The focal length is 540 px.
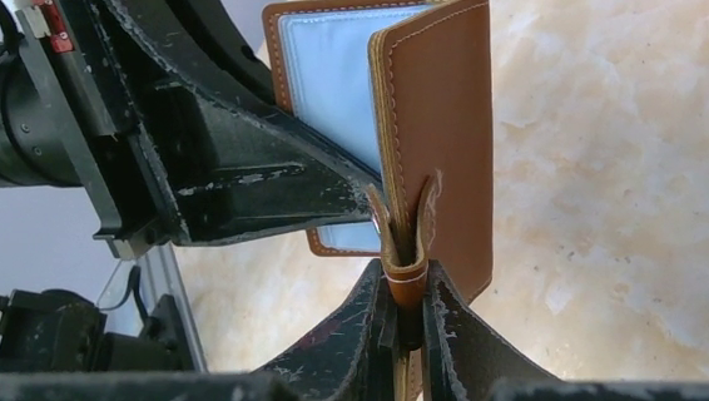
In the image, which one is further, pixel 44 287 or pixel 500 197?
pixel 44 287

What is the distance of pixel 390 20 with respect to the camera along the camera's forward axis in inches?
5.58

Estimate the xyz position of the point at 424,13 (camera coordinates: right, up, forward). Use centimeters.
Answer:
(1.7, 4.4, 12.6)

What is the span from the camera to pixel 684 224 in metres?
0.21

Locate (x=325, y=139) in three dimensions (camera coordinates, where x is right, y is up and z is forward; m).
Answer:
(-0.008, 0.018, 0.163)

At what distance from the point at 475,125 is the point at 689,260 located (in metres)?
0.12

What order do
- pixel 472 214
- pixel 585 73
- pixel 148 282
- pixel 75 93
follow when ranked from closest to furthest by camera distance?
pixel 472 214 → pixel 75 93 → pixel 585 73 → pixel 148 282

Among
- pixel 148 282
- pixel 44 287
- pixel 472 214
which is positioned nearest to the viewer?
pixel 472 214

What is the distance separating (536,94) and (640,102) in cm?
6.6

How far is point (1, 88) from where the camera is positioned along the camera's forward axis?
216 millimetres

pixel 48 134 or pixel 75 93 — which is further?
pixel 48 134

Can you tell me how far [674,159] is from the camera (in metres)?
0.22

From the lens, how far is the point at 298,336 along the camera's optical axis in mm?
403

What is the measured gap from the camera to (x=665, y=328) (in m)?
0.20

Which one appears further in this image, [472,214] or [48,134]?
[48,134]

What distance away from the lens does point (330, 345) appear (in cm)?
8.8

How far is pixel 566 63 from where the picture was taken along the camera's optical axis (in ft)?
0.95

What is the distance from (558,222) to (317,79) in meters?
0.16

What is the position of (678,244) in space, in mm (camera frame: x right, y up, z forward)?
(133, -18, 208)

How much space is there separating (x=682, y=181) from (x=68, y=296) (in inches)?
18.40

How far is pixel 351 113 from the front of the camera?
0.16 metres

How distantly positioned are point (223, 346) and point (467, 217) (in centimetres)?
37.1

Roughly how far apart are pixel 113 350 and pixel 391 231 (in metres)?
0.44
